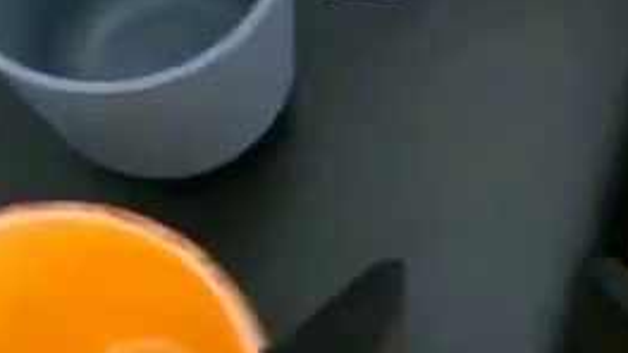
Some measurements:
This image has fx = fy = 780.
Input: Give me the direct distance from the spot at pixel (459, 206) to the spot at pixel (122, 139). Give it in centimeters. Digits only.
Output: 11.3
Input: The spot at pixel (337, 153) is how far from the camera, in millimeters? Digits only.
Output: 271
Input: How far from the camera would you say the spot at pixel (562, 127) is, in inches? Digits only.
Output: 10.7
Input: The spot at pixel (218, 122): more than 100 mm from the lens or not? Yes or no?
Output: yes
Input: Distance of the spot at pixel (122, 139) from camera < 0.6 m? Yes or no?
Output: yes
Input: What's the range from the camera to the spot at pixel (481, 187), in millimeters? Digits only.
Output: 266
